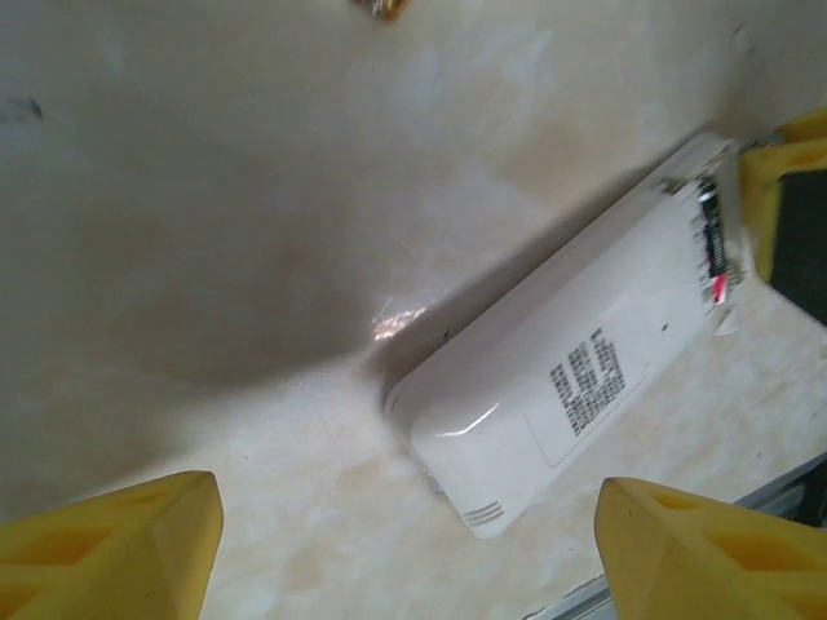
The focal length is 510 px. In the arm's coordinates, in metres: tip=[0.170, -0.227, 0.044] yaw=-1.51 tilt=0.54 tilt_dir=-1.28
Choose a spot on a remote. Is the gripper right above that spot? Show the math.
Remote: pixel (582, 375)
Where the gripper would land: (339, 419)
Gap right in the picture ≈ 0.058 m
Gap up in the picture ≈ 0.005 m
Picture right, in the arm's axes = (cos(yaw), sin(yaw)) = (cos(-1.51), sin(-1.51)) = (0.061, -0.998)
Picture up, in the arm's axes = (-sin(yaw), cos(yaw)) = (0.998, 0.061)
Move = gap right × picture right + gap up × picture up = 0.058 × (0.061, -0.998) + 0.005 × (0.998, 0.061) = (0.009, -0.058) m
New position = tip + move = (0.170, -0.227) + (0.009, -0.058) = (0.179, -0.285) m
Distance to move = √(0.009² + (-0.058)²) = 0.059 m
Lined up (within 0.02 m)? 0.059 ≥ 0.02, so no
